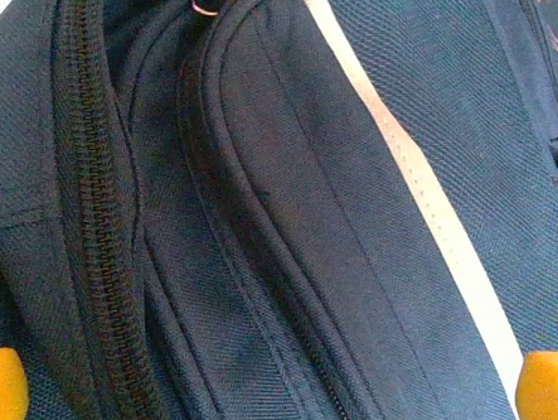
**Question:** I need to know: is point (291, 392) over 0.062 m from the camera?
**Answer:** yes

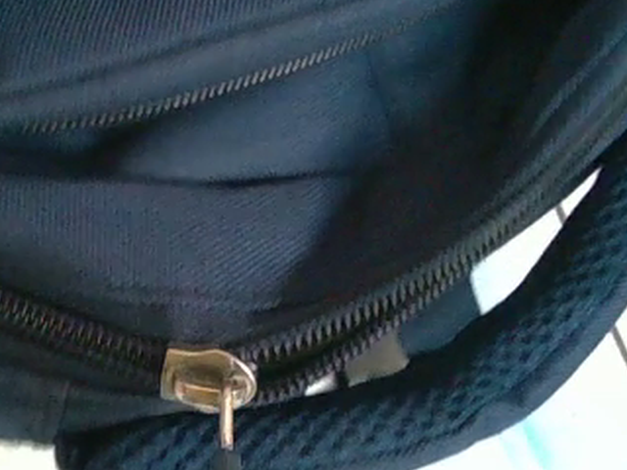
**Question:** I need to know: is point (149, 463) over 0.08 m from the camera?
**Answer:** yes

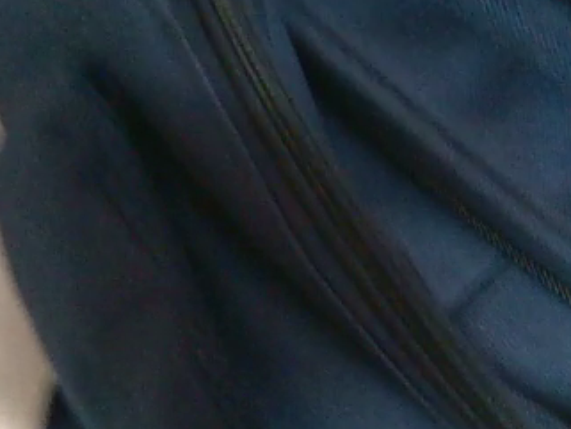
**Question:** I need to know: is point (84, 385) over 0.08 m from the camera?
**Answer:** yes

